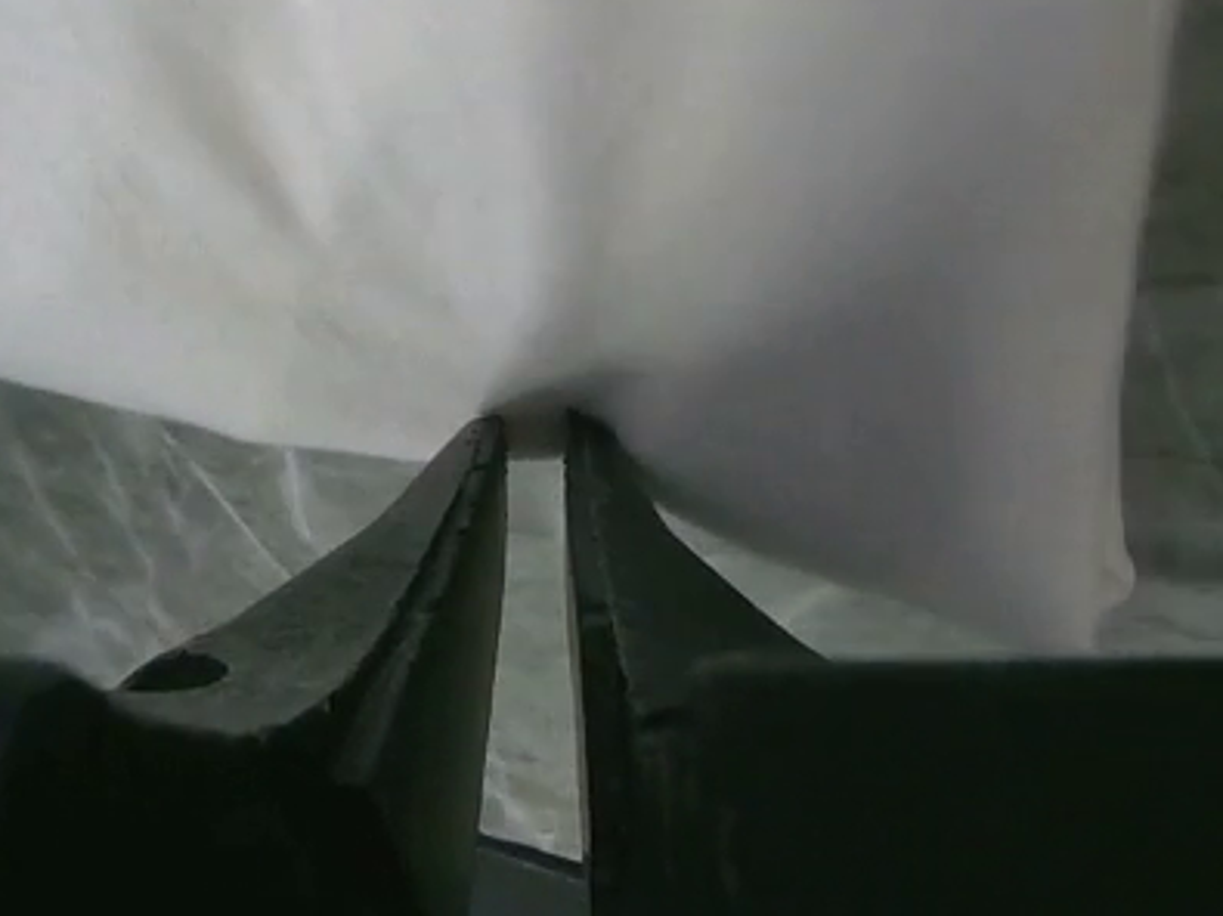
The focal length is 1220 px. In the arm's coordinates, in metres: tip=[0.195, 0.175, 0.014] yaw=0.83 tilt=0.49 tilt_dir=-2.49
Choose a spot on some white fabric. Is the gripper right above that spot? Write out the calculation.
White fabric: at (301, 1)
Going straight down, the gripper lands at: (536, 447)
Offset right in the image ≈ -0.024 m
Offset up in the image ≈ 0.055 m
Image right, in the arm's axes = (cos(yaw), sin(yaw)) = (cos(0.83), sin(0.83)) = (0.675, 0.738)
Image up, in the arm's axes = (-sin(yaw), cos(yaw)) = (-0.738, 0.675)
Move = offset right × image right + offset up × image up = -0.024 × (0.675, 0.738) + 0.055 × (-0.738, 0.675) = (-0.057, 0.019) m
Target = tip + move = (0.195, 0.175) + (-0.057, 0.019) = (0.138, 0.194) m
Length of the move = √((-0.057)² + 0.019²) = 0.060 m
Lined up (within 0.02 m)? 0.060 ≥ 0.02, so no
